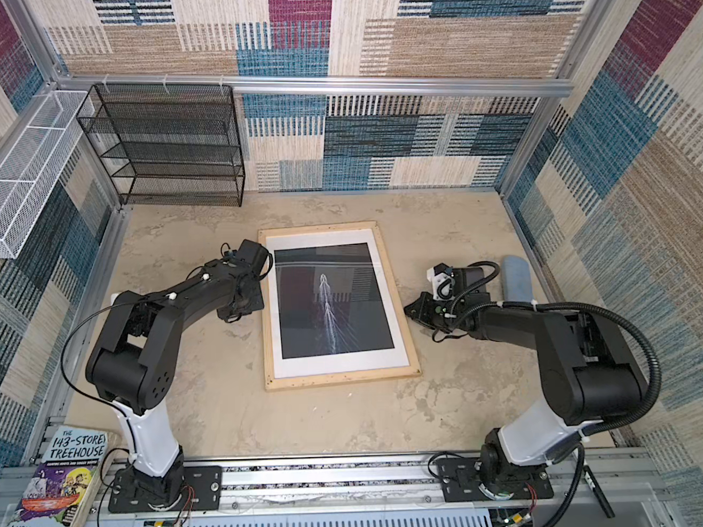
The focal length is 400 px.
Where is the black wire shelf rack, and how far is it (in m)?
(160, 144), 1.128 m
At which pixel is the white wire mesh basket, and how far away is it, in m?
(1, 223), 0.715 m
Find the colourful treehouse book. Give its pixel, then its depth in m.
(71, 463), 0.759 m
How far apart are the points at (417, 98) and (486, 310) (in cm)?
59.2
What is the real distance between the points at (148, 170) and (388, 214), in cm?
72.1
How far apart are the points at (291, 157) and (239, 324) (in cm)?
50.1
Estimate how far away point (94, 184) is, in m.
1.161
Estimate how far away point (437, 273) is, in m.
0.925
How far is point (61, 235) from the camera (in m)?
0.982
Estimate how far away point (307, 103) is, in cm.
104.6
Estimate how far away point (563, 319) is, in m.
0.513
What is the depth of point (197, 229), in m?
1.160
